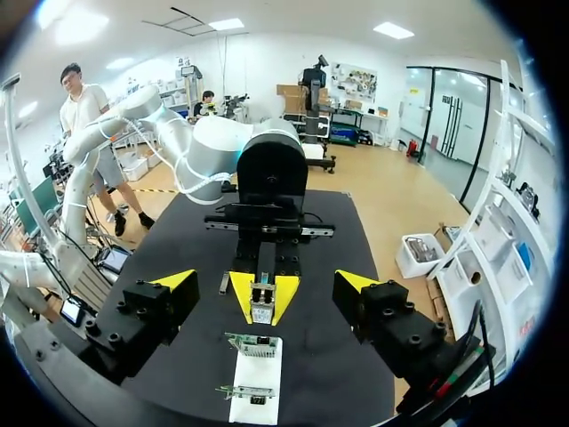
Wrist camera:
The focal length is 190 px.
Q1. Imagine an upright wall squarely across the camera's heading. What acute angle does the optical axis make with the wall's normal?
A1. 39 deg

